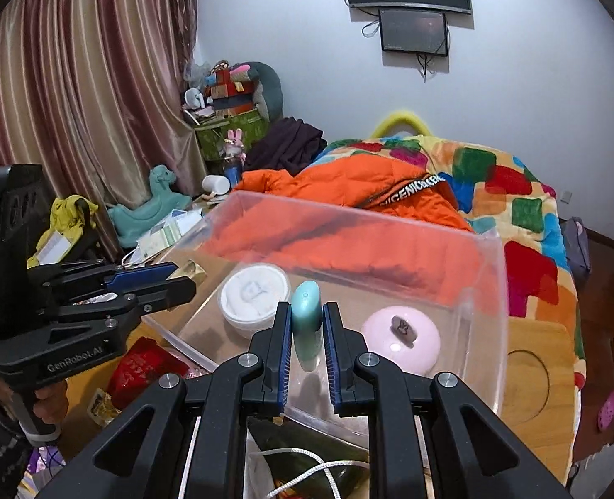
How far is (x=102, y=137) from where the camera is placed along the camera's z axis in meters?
1.154

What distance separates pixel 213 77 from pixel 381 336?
1908 mm

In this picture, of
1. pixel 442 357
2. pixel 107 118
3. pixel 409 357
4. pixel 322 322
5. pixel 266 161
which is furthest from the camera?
pixel 107 118

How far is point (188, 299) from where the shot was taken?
0.157 meters

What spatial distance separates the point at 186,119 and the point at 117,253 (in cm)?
109.5

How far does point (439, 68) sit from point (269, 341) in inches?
66.88

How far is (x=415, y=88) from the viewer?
1255 mm

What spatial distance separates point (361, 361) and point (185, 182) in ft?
6.693

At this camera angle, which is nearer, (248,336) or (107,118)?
(248,336)

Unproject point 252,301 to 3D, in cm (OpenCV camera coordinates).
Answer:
(-4.4, 4.2, 20.4)

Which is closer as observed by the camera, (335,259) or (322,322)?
(322,322)

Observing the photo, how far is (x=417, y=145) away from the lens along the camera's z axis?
85.6 cm

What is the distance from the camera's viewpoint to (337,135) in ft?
5.604

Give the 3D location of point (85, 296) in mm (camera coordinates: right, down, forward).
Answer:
(-156, 33, 128)

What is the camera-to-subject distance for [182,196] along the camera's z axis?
173.7 cm

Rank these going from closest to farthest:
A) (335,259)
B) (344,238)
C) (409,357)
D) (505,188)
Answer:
(409,357) → (344,238) → (335,259) → (505,188)

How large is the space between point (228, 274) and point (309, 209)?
0.390 ft

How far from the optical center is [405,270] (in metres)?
0.217

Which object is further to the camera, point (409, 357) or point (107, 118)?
point (107, 118)

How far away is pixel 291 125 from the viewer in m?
0.997

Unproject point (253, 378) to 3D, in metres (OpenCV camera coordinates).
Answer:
(-0.017, 0.040, 0.072)

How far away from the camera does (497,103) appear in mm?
1035

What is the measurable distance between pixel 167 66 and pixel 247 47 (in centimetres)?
62.6
